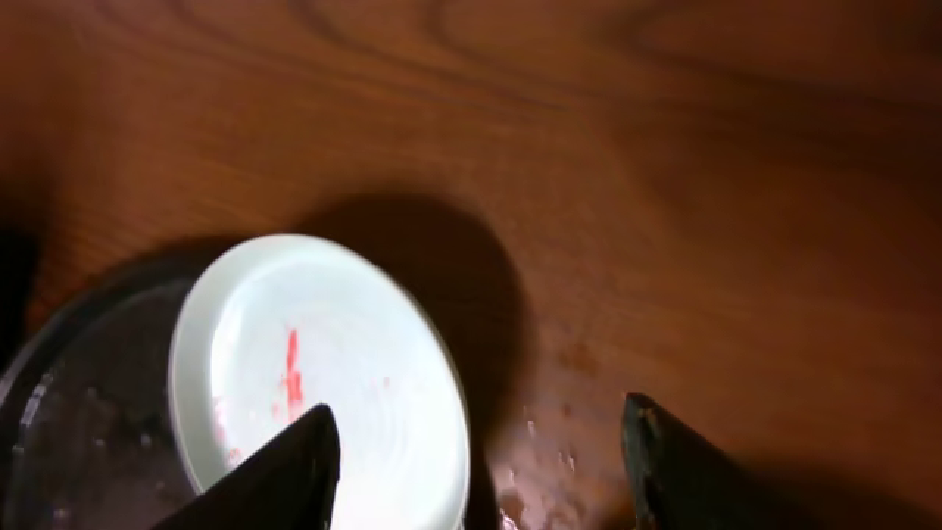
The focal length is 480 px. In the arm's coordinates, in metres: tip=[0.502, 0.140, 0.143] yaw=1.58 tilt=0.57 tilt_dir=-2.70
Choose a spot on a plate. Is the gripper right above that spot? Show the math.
Plate: at (302, 333)
Spot straight below the gripper: (546, 356)
Error right in the picture ≈ -0.132 m
Error up in the picture ≈ 0.009 m
Picture right, in the arm's axes = (cos(yaw), sin(yaw)) = (cos(1.58), sin(1.58)) = (-0.009, 1.000)
Picture up, in the arm's axes = (-sin(yaw), cos(yaw)) = (-1.000, -0.009)
Move = error right × picture right + error up × picture up = -0.132 × (-0.009, 1.000) + 0.009 × (-1.000, -0.009) = (-0.008, -0.132) m
New position = tip + move = (0.502, 0.140) + (-0.008, -0.132) = (0.494, 0.008) m
Length of the move = √((-0.008)² + (-0.132)²) = 0.132 m
Lined up (within 0.02 m)? 0.132 ≥ 0.02, so no
